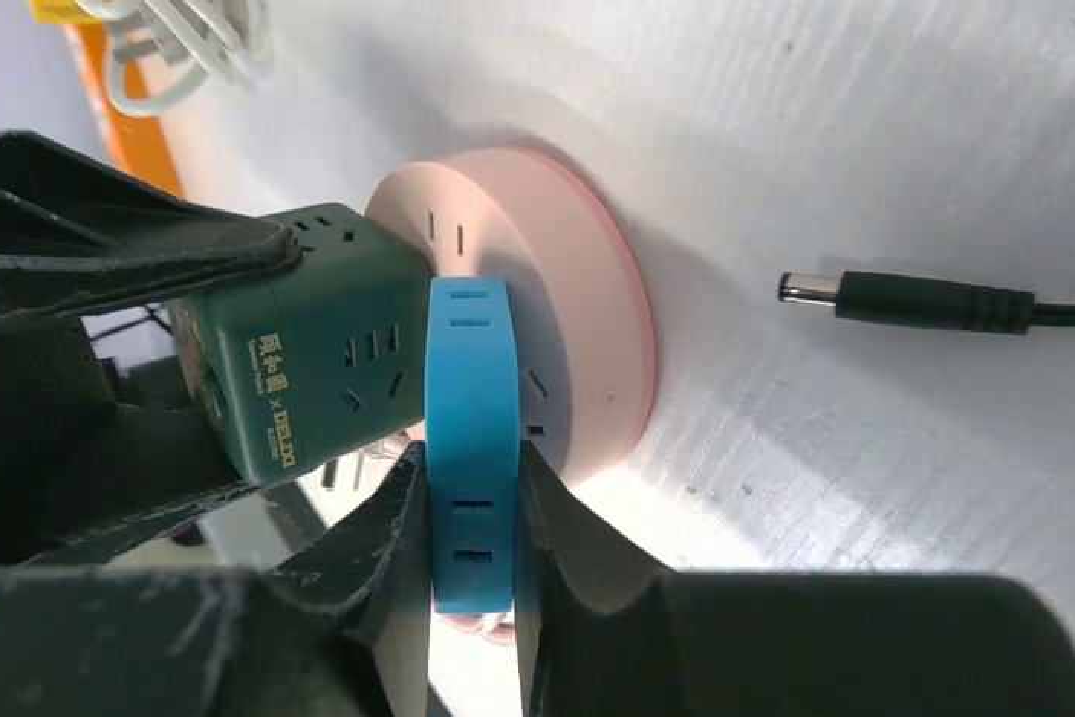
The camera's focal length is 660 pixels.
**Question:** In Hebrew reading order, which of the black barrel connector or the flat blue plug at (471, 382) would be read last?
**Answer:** the flat blue plug

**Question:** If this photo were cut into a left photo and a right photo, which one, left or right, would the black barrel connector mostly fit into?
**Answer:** right

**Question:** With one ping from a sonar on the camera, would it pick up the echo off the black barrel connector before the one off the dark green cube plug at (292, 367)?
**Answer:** yes

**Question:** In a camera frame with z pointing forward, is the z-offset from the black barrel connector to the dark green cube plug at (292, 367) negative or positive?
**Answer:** positive

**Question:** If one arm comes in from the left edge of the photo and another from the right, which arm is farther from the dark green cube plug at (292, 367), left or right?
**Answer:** right

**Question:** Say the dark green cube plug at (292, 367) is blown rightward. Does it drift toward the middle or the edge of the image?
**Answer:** the middle

